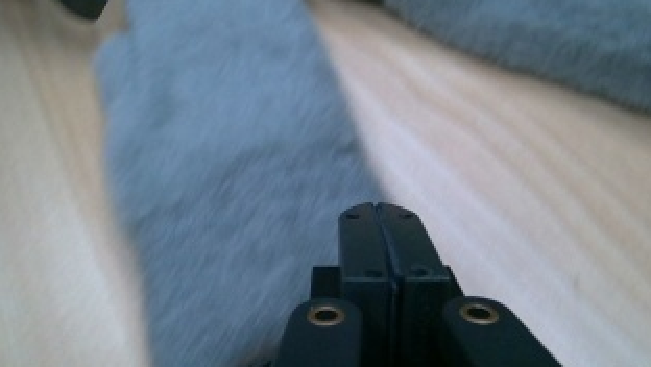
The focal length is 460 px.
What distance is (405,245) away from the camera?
0.086 meters

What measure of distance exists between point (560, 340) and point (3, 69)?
0.875 feet

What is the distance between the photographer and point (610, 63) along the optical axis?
0.180 metres

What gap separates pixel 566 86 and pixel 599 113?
1.9 cm

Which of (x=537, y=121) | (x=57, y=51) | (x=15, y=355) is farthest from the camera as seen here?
(x=57, y=51)

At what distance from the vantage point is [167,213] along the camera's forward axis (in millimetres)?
169

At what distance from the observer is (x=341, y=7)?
0.774 feet

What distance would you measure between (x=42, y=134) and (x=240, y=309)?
0.129m

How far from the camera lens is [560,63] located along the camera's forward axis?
19.1 centimetres

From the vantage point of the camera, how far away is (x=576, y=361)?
0.138m

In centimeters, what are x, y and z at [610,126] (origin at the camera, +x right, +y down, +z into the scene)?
(11.9, -2.4, 18.7)

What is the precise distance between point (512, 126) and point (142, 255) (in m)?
0.155

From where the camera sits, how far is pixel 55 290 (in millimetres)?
161

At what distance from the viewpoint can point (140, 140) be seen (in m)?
0.188

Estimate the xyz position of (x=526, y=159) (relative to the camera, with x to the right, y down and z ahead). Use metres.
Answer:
(0.081, -0.010, 0.180)

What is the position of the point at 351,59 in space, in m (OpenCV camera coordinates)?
(0.012, -0.058, 0.215)

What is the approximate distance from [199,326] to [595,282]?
13.3 cm

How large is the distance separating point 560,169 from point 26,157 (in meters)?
0.220

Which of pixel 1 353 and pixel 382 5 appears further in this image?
pixel 382 5

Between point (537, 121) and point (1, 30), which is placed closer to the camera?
point (537, 121)

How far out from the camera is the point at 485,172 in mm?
178

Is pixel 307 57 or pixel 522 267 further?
pixel 307 57

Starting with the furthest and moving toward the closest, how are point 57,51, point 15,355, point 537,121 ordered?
point 57,51 > point 537,121 > point 15,355
